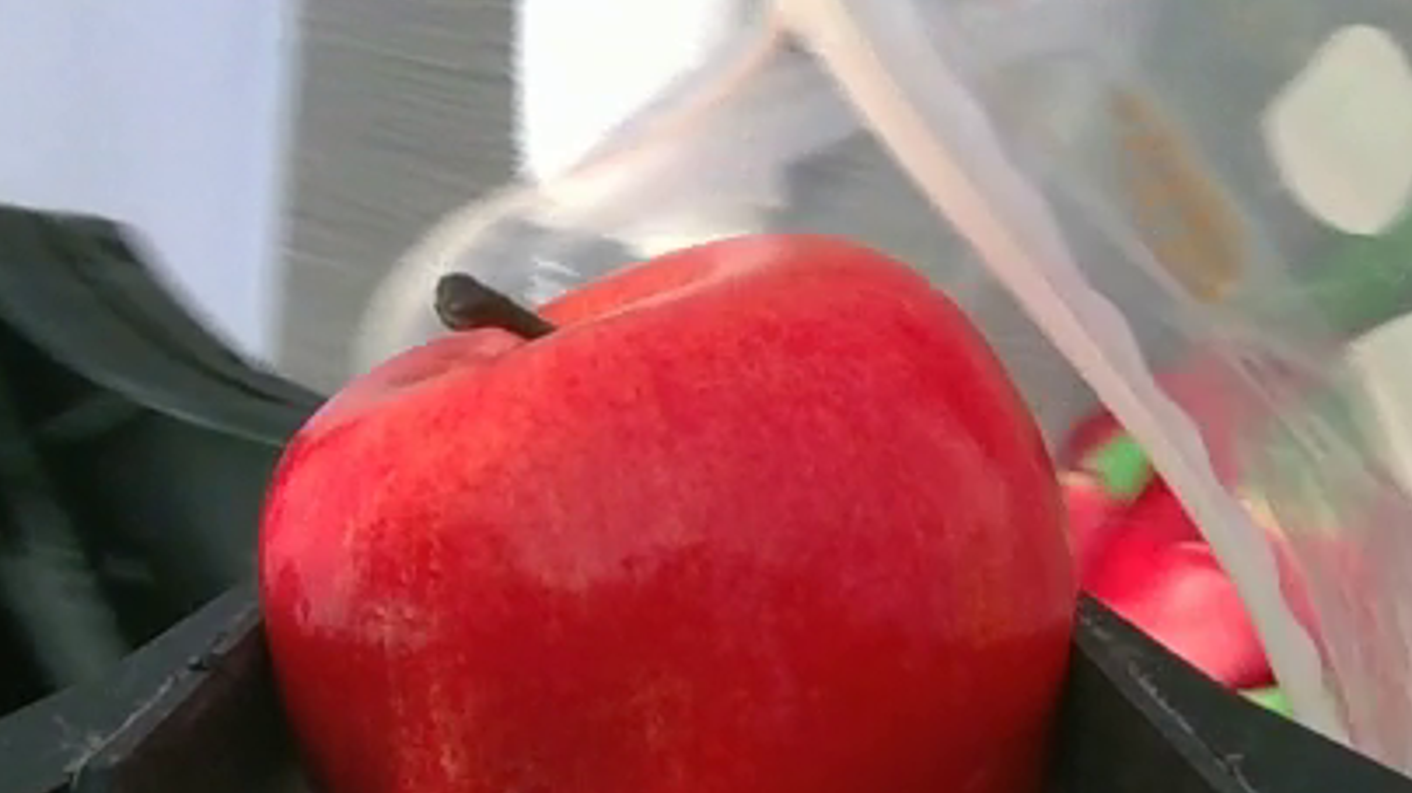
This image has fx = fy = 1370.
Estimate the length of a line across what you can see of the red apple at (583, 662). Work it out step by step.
Actual span: about 6.7 cm
Edges: (285, 703), (1075, 596)
Apparent span = sqrt((1075 - 285)^2 + (703 - 596)^2) = 797 px
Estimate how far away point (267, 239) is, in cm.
73.4
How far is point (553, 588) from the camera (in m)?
0.101
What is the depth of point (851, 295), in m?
0.117
